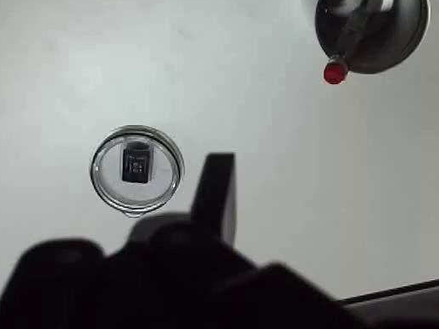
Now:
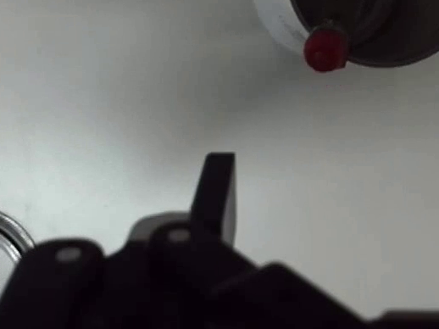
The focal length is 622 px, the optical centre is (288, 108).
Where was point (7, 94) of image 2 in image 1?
[161, 66]
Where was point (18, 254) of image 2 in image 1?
[169, 154]
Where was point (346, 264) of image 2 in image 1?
[359, 164]
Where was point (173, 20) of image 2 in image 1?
[254, 22]
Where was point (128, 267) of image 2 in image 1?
on the gripper
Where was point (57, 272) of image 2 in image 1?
on the gripper
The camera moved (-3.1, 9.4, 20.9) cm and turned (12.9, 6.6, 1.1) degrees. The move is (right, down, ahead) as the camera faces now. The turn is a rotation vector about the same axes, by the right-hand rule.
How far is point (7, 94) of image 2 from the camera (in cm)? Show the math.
In image 1: (161, 66)
Lens distortion: small
Corrected for the turn = (161, 66) rotated by (-12.9, -6.6, -1.1) degrees = (83, 211)
Disparity in y = 211 - 94 = 117 px
Pixels from centre = 211 - 108 = 103 px
Depth = (focal length × move down - pixels from centre × move ahead) / disparity = (622 × 9.4 - 103 × 20.9) / 117 = (5846.8 - 2152.7) / 117 = 3694.1 / 117 = 31.6 cm
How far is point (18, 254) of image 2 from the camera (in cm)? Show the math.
In image 1: (169, 154)
Lens distortion: small
Corrected for the turn = (169, 154) rotated by (-12.9, -6.6, -1.1) degrees = (88, 307)
Disparity in x = 88 - 18 = 70 px
Pixels from centre = 88 - 288 = -200 px
Depth = (focal length × move right - pixels from centre × move ahead) / disparity = (622 × (-3.1) - (-200) × 20.9) / 70 = (-1928.2 - (-4180)) / 70 = 2251.8 / 70 = 32.2 cm
